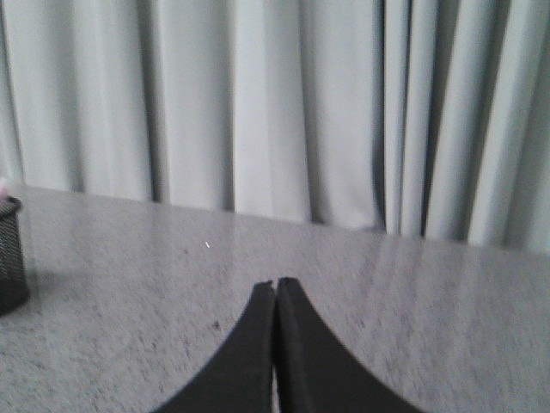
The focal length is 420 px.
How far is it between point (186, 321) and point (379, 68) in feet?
1.40

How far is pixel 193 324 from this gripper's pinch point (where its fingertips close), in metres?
0.29

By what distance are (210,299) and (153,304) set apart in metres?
0.06

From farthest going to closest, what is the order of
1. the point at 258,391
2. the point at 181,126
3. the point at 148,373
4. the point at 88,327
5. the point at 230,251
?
1. the point at 181,126
2. the point at 230,251
3. the point at 88,327
4. the point at 148,373
5. the point at 258,391

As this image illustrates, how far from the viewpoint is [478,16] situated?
1.753 ft

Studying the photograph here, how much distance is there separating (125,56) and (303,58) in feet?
0.94

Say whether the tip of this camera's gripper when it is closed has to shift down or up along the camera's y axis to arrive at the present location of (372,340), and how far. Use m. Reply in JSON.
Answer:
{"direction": "down", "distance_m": 0.093}

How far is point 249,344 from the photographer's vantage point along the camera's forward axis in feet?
0.26

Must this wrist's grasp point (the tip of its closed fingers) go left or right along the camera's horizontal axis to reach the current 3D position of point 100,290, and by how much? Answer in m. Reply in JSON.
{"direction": "left", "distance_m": 0.183}

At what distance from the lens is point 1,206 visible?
41.3 cm

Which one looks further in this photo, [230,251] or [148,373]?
[230,251]

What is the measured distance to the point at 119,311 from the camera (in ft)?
1.30

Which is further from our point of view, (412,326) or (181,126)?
(181,126)

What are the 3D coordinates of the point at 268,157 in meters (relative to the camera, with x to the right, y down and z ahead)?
(-0.015, -0.061, 0.648)

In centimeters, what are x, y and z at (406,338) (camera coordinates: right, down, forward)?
(11.3, 12.4, 37.4)

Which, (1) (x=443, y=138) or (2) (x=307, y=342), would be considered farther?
(1) (x=443, y=138)

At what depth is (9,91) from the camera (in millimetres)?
771

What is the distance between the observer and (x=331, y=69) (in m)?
0.62

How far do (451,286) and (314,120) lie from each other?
0.32 meters

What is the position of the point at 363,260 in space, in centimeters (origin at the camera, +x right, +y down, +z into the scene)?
(10.7, 7.9, 53.1)

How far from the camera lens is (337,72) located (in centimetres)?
62.0

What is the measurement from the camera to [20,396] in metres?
0.29

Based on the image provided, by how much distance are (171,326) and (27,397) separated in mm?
117

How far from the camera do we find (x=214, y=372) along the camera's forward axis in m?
0.07

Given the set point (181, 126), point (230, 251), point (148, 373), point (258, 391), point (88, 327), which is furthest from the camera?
point (181, 126)

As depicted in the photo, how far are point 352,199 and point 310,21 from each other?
0.28m

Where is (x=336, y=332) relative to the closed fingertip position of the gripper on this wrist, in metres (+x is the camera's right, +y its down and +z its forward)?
(0.052, 0.089, 0.262)
